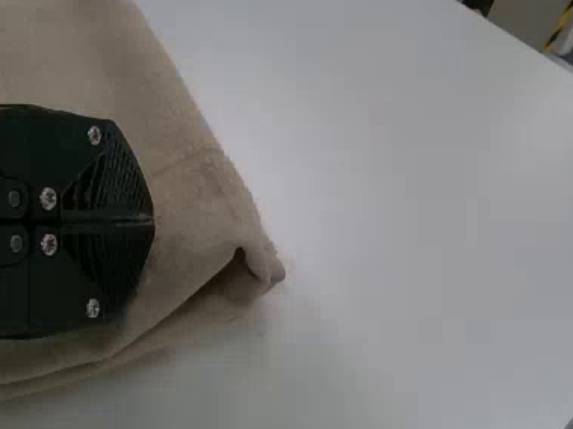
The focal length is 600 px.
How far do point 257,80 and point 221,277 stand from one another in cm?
16.9

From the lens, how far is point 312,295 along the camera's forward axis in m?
0.243

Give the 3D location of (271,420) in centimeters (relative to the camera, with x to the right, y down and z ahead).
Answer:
(-0.5, 6.8, 19.8)

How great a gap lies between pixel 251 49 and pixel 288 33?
0.041 metres

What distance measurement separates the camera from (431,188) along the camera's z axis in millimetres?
322

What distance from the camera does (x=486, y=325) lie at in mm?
253

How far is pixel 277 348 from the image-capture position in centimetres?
22.0

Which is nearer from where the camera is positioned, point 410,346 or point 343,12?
point 410,346

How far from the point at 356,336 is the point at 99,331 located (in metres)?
0.094

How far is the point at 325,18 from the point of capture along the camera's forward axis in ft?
1.491

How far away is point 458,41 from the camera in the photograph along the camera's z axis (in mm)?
487

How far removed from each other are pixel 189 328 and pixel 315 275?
61 mm

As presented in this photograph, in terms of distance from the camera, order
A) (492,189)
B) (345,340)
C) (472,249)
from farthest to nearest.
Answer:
1. (492,189)
2. (472,249)
3. (345,340)

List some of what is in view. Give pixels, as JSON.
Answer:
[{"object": "towel", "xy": [201, 185]}]

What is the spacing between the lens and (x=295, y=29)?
428mm

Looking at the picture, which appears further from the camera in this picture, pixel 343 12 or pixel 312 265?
pixel 343 12

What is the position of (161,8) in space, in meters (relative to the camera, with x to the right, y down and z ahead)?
(-0.082, -0.136, 0.402)

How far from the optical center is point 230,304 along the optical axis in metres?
0.224
